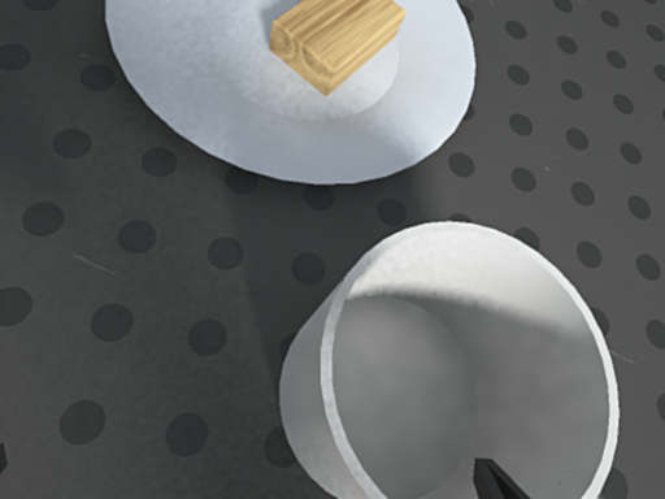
The block at 334,38 appears at a camera distance of 0.24 metres.
Comparing how far point 644,57 and point 226,68 are from the camera, the farther is point 644,57.
As the crow flies, the plate at 276,108 to the mug at 451,373 is 0.15 metres.
